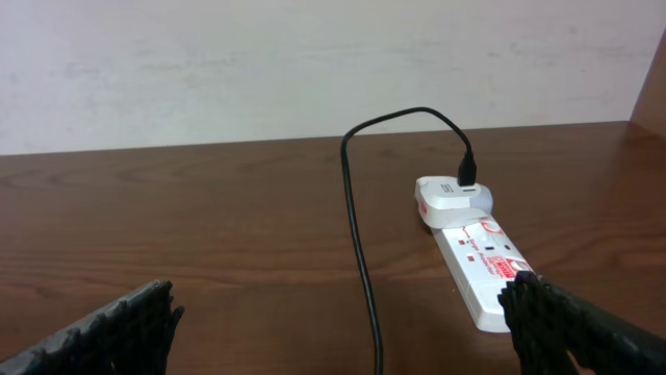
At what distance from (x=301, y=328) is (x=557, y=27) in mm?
611

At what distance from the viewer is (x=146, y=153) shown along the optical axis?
599 millimetres

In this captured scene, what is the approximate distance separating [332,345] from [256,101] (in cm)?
44.0

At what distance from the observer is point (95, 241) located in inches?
15.51

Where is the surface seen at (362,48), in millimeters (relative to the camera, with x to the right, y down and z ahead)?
(53, -225, 552)

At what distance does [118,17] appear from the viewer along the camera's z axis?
1.681 feet

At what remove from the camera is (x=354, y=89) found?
583 mm

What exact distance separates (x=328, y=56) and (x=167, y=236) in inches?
14.49

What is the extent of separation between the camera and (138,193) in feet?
1.59

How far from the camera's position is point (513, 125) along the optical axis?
631 millimetres

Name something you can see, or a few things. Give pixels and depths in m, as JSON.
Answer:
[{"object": "white adapter", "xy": [453, 198], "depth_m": 0.330}, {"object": "socket", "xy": [484, 266], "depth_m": 0.298}]

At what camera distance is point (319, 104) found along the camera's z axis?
0.59 metres

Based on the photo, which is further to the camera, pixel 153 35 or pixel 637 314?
pixel 153 35

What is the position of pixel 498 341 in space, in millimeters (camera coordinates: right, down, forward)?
(132, 122, 262)

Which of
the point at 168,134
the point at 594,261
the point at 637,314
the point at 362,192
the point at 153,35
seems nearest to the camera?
the point at 637,314

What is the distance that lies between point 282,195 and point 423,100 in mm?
315

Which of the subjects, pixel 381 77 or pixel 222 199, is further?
pixel 381 77

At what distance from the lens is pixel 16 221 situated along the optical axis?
43.9 centimetres
